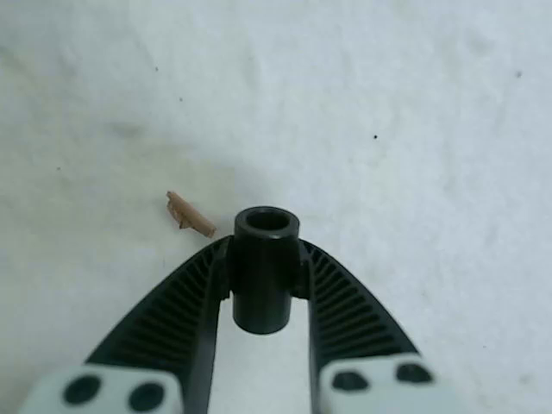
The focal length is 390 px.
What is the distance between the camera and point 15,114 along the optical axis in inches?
5.26

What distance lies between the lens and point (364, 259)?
0.149 meters

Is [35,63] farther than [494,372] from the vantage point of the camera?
No

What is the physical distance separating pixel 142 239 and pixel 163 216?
0.039 feet

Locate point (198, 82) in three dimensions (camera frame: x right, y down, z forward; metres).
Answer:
(-0.029, -0.042, 0.132)

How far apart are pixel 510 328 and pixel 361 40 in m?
0.126

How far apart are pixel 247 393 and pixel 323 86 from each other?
0.125m

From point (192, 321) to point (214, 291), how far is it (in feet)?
0.049

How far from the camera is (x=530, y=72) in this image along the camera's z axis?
0.442ft

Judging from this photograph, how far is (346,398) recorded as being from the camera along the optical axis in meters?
0.072

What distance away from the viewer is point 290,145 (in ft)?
0.451

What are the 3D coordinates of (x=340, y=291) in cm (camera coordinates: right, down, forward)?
(1.5, 2.3, 10.5)

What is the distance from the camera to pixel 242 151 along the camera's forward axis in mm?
138

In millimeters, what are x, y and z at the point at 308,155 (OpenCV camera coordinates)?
(8, -18, 138)

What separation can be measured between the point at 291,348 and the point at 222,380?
0.102ft

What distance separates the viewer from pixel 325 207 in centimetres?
14.3

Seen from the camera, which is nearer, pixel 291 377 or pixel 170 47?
pixel 170 47

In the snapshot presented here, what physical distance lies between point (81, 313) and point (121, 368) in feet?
0.277

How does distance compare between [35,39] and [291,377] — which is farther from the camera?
[291,377]

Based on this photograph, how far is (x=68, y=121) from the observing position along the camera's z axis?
135 mm

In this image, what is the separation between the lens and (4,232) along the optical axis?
0.470 ft
